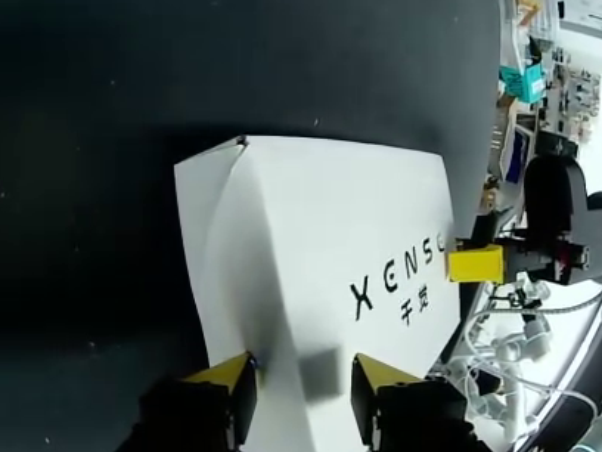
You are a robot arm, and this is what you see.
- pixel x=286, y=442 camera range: 11.7 cm.
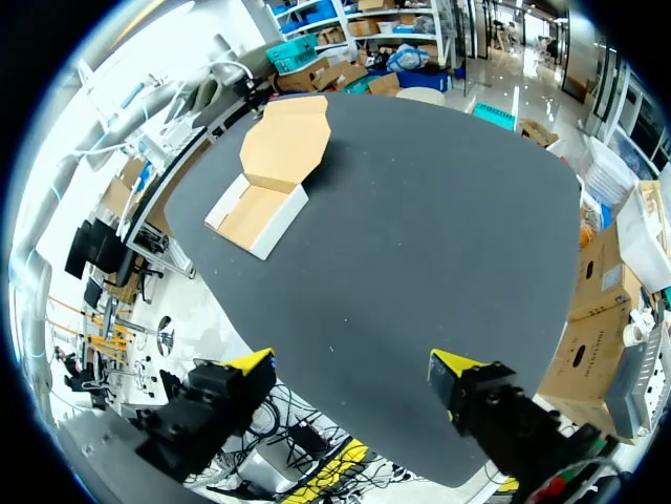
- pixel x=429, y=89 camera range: 104.5 cm.
